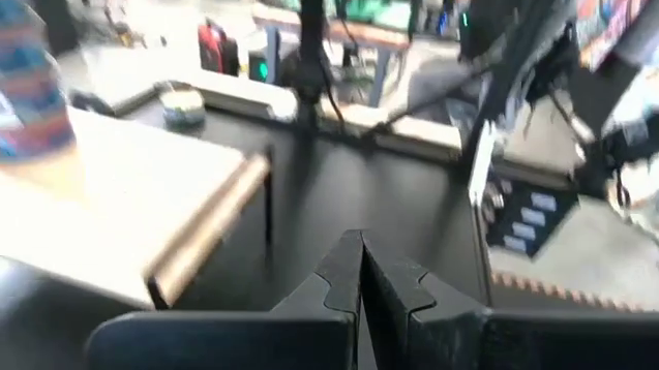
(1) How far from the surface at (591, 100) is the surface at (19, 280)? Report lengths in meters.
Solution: approx. 3.452 meters
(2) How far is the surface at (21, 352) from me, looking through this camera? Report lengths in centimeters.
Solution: approx. 33.5 centimeters
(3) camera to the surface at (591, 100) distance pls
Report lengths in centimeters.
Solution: approx. 266.3 centimeters
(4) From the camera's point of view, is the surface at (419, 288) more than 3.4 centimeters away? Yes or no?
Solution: yes
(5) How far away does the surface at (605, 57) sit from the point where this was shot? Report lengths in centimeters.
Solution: approx. 264.4 centimeters
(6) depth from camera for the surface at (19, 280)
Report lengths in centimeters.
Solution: approx. 39.6 centimeters
